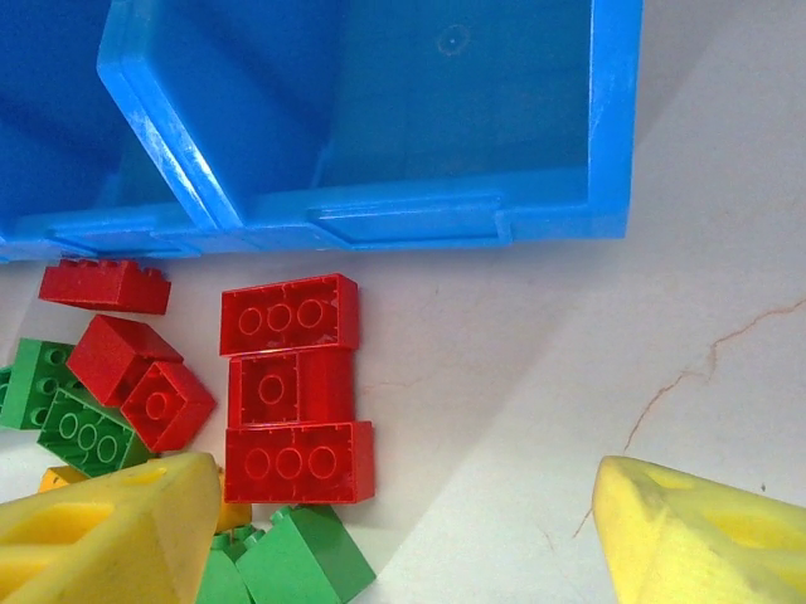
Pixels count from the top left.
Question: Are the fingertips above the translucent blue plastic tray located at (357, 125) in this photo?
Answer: no

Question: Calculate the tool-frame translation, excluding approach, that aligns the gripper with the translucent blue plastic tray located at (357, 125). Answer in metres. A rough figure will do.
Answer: left 0.03 metres, then up 0.04 metres

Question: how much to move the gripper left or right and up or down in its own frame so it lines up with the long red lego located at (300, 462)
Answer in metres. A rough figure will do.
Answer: left 0.04 metres, then down 0.08 metres

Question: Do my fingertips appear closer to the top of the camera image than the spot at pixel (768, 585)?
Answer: yes

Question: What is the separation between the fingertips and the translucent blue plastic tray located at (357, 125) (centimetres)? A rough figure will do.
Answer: 20 centimetres

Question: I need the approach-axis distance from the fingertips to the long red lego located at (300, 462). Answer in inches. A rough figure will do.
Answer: 3 inches

